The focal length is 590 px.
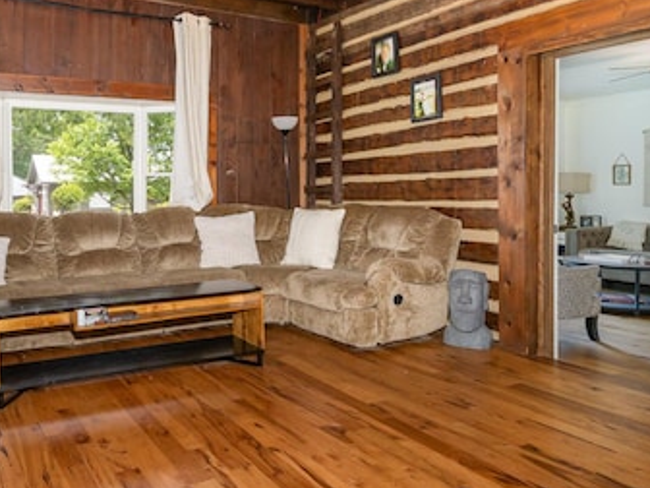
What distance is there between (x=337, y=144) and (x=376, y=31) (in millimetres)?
1087

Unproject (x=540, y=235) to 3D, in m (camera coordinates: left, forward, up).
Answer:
(-1.38, 4.18, 0.07)

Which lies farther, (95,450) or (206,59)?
(206,59)

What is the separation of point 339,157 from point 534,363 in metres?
2.59

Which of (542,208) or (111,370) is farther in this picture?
(542,208)

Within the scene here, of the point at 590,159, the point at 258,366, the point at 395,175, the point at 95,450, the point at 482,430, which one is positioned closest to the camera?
the point at 95,450

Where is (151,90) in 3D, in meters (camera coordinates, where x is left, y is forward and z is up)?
(1.57, 5.04, 1.39)

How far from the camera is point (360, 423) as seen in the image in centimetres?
288

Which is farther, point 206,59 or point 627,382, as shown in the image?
point 206,59

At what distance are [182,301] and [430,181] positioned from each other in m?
2.38

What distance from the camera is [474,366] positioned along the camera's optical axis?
388cm

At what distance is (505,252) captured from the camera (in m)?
4.27

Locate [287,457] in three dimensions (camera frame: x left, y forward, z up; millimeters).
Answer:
(170, 2468, -864)

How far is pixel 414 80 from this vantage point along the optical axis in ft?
16.1

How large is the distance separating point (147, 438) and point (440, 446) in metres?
1.25

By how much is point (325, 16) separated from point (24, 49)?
9.61 ft

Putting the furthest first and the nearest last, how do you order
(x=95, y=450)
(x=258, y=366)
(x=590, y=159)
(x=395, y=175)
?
1. (x=590, y=159)
2. (x=395, y=175)
3. (x=258, y=366)
4. (x=95, y=450)

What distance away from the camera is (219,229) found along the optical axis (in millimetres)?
4945

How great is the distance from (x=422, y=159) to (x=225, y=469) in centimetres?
323

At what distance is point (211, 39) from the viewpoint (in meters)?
5.34

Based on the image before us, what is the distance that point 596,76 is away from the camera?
286 inches

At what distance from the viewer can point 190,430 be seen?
105 inches

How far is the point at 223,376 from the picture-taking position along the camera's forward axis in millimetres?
3437
